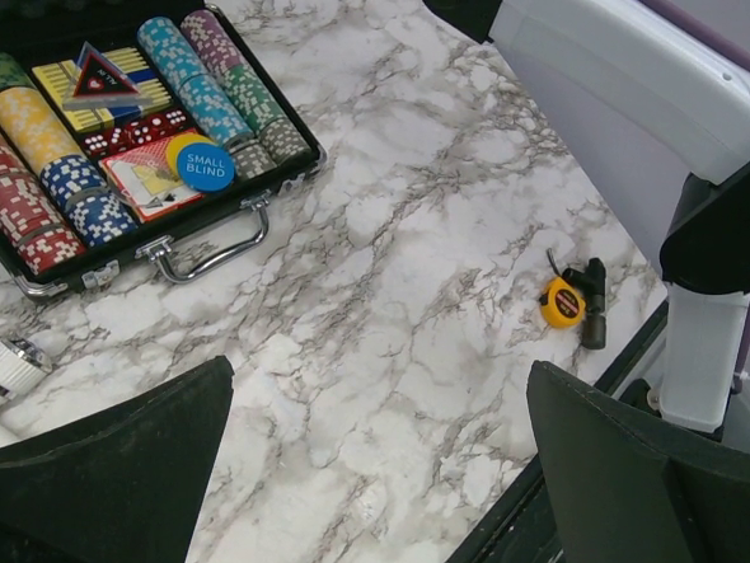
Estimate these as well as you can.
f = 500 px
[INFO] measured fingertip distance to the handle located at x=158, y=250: 34.2 cm
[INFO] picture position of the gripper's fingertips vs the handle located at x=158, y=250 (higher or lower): Lower
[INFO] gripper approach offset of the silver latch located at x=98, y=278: 19.1 cm
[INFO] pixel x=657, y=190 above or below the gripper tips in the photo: Above
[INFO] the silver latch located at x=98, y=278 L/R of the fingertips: Left
